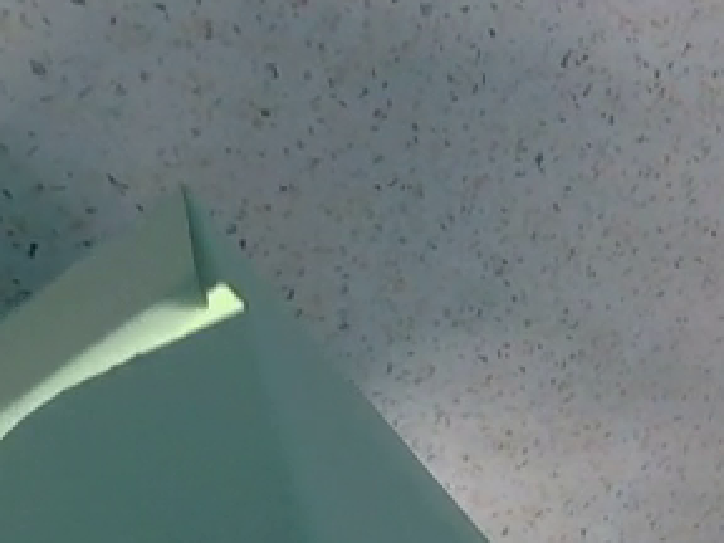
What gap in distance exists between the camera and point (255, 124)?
25.6 cm

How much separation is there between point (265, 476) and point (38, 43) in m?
0.146

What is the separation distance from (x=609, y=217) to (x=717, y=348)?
10.8 cm

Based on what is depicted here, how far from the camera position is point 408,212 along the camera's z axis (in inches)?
11.81

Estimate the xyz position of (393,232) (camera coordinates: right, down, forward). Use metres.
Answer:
(0.008, -0.011, 0.298)

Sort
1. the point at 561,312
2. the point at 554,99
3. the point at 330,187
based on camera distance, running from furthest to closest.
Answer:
the point at 561,312, the point at 554,99, the point at 330,187

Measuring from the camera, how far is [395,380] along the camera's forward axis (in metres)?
0.317

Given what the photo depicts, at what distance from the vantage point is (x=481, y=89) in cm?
30.4

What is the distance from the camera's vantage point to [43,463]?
11.2 cm

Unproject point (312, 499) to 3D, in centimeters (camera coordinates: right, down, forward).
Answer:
(-0.5, 2.4, 10.1)

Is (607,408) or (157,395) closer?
(157,395)

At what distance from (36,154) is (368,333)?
0.123 metres

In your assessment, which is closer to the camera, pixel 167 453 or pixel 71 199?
pixel 167 453

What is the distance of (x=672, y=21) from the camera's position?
0.352 m

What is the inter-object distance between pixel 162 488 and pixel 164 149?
0.151m

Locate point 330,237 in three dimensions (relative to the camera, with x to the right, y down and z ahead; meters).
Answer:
(-0.010, -0.010, 0.283)

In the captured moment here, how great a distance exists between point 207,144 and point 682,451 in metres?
0.286

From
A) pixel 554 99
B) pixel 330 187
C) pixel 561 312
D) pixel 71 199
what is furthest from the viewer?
pixel 561 312

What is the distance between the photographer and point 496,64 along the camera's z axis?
12.01 inches

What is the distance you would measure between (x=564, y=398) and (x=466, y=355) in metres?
0.062

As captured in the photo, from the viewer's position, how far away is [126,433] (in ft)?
0.366

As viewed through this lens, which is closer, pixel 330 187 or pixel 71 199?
pixel 71 199

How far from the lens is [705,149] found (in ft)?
1.268
